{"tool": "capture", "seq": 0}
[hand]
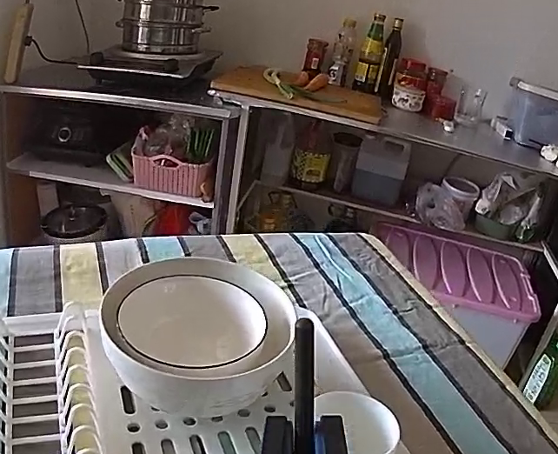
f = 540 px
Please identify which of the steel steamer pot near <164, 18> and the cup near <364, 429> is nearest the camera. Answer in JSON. {"result": "cup"}
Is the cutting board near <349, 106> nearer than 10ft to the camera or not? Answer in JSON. {"result": true}
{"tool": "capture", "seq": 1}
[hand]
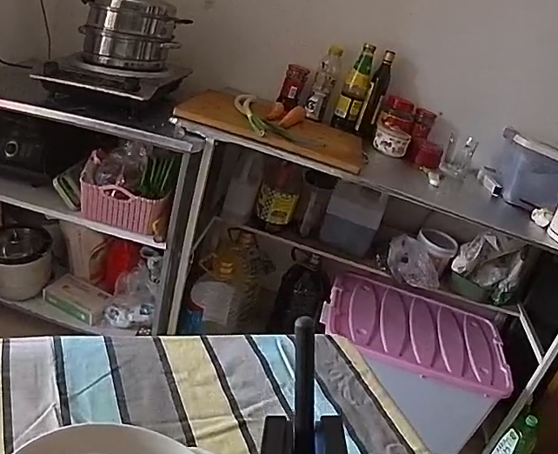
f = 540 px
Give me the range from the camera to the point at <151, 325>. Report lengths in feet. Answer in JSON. {"result_ft": 4.8}
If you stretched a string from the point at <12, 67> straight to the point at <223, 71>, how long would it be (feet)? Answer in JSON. {"result_ft": 2.1}
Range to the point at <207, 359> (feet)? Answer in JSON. {"result_ft": 1.7}
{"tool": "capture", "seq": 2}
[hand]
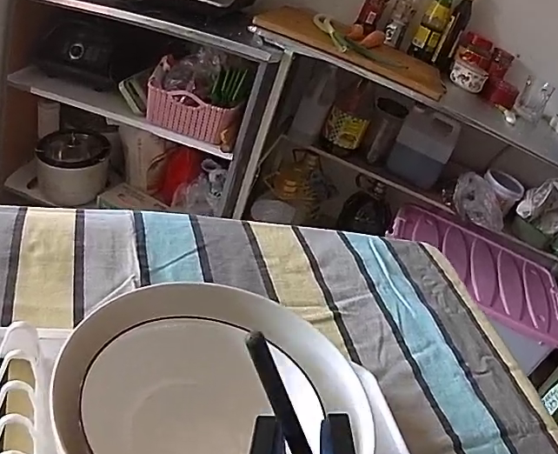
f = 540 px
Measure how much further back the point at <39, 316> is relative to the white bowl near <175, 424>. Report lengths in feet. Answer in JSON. {"result_ft": 0.3}
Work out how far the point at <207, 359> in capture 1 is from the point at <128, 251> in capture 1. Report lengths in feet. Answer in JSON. {"result_ft": 3.5}
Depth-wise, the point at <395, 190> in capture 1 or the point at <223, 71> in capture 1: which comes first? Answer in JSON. {"result": "point at <395, 190> in capture 1"}
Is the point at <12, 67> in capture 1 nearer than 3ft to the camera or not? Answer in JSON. {"result": false}
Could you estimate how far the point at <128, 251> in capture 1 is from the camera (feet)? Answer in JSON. {"result_ft": 5.0}
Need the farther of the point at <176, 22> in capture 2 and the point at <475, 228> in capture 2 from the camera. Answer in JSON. {"result": "point at <475, 228> in capture 2"}
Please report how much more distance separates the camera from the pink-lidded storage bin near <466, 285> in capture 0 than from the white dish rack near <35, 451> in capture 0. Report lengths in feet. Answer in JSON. {"result_ft": 3.7}
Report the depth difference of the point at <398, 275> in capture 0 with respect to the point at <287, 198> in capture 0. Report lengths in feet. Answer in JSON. {"result_ft": -3.6}
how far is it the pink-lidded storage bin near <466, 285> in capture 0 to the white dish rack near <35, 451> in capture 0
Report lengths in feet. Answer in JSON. {"result_ft": 4.4}
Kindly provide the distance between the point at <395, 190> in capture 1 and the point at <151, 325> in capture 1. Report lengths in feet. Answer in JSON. {"result_ft": 2.5}
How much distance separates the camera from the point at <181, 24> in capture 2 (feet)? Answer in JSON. {"result_ft": 3.7}
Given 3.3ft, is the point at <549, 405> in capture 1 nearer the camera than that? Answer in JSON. {"result": false}
